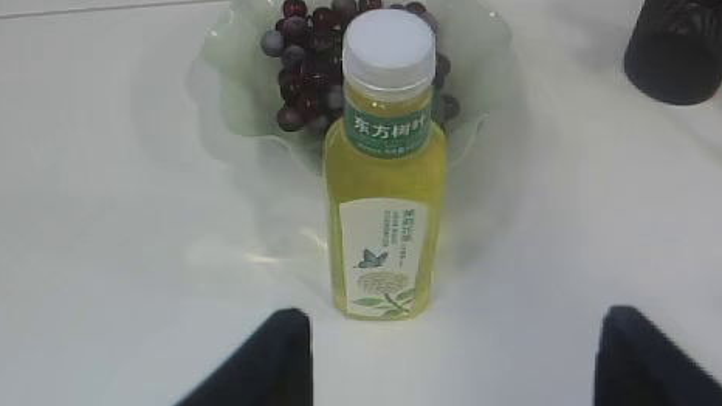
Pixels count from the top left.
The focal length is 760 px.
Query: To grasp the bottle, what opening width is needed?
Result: 6.0 cm
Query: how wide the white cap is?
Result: 3.9 cm
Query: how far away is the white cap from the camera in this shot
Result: 32.0 cm
